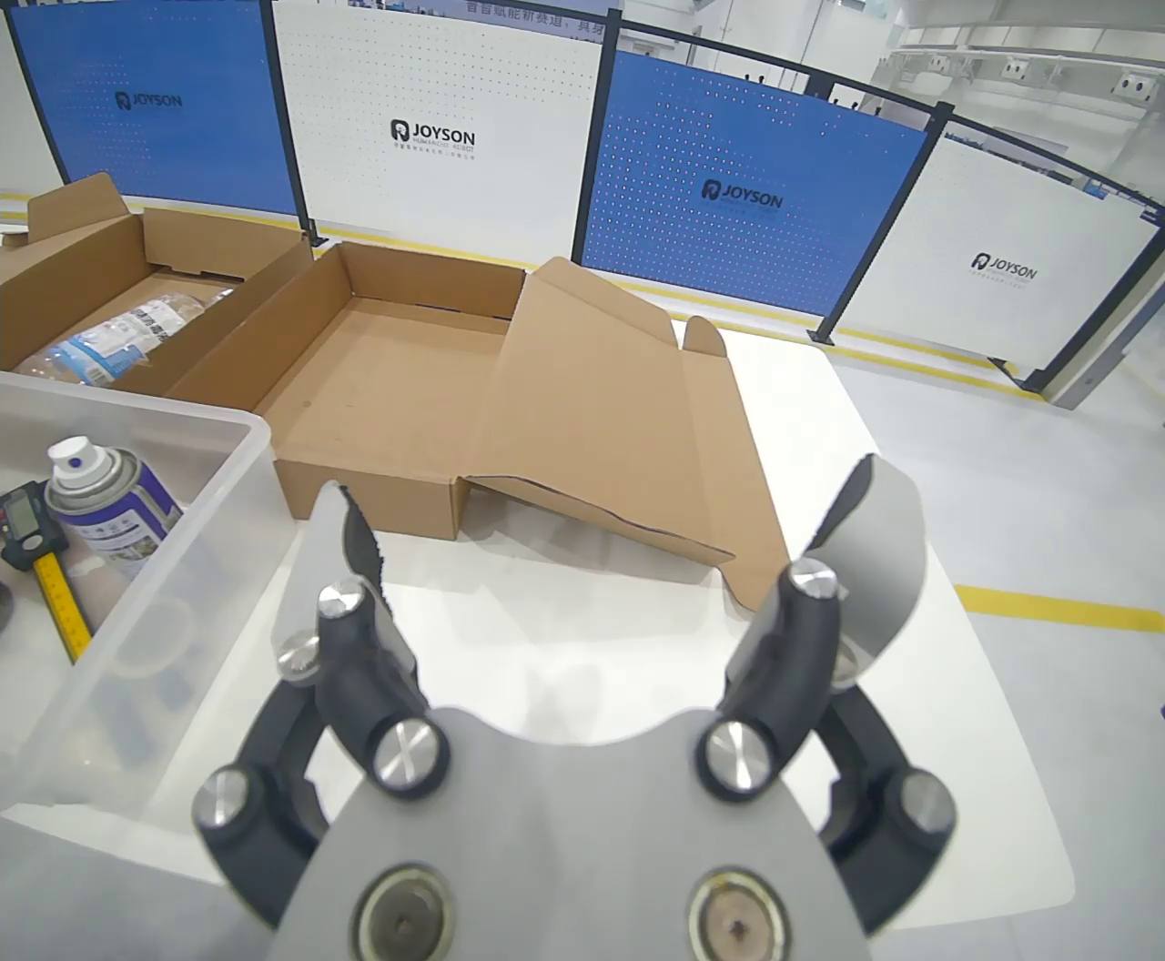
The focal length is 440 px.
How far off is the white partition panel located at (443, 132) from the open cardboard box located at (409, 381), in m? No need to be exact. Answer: 2.24 m.
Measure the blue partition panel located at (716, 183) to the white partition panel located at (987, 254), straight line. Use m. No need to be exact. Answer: 1.48 m.
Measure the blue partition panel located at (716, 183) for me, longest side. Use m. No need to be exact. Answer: 1.44 m.
